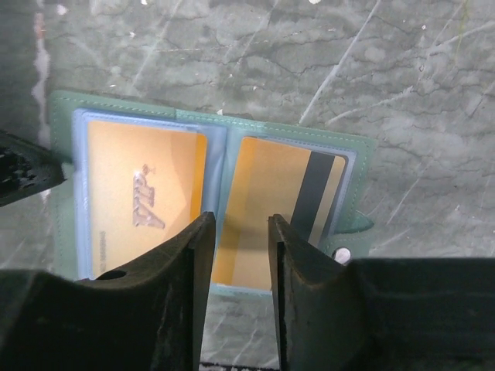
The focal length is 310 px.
Sideways adjustment for the open card holder at (62,139)? Use cm.
=> Left 9.1 cm
